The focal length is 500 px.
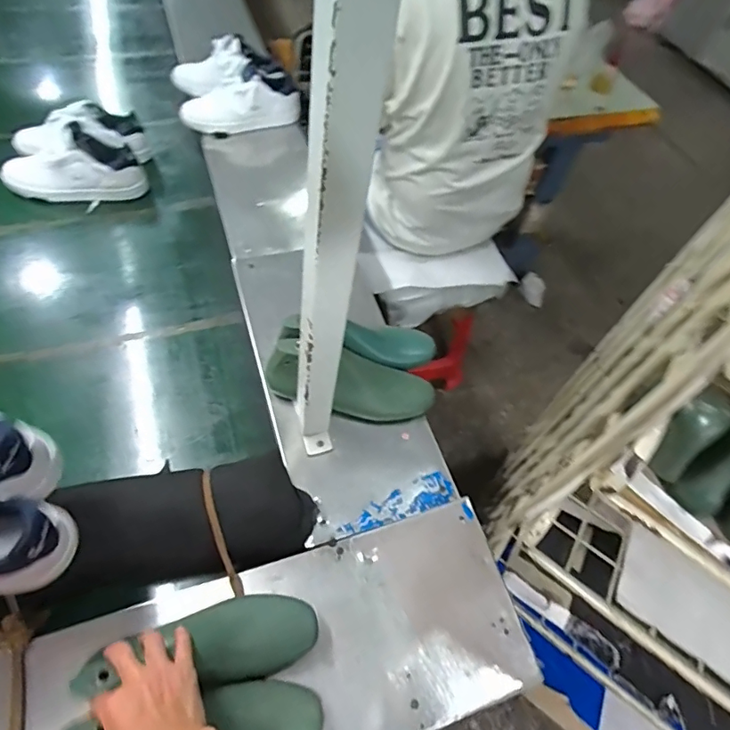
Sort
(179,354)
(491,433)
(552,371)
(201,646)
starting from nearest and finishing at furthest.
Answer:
1. (201,646)
2. (179,354)
3. (491,433)
4. (552,371)

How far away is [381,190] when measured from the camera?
3.823ft

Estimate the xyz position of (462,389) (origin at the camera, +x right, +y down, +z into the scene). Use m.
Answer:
(0.320, 0.080, 1.624)

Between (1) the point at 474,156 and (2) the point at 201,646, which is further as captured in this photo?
(1) the point at 474,156

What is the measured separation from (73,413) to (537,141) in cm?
103.3

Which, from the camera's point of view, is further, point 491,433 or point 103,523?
point 491,433

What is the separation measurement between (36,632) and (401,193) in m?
0.979

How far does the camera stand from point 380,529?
2.272 feet

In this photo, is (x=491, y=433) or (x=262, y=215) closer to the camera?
(x=262, y=215)

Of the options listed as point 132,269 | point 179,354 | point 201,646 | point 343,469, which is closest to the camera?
point 201,646

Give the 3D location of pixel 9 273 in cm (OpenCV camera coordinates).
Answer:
(-68.4, -17.6, 95.3)

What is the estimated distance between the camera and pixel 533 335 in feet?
5.969

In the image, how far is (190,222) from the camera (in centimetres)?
102.7

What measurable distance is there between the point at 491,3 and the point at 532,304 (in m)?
1.189

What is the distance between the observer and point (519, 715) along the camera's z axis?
1174 mm

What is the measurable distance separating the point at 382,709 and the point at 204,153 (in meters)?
1.097

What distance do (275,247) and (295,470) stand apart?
1.480 feet

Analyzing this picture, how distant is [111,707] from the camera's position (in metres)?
0.443

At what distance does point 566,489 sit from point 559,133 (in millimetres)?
1197

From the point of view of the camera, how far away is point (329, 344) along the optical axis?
0.556 metres

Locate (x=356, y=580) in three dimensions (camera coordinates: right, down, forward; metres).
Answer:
(-0.011, 0.287, 0.658)

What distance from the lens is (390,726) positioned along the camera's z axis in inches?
22.45

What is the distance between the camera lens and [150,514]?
646 millimetres
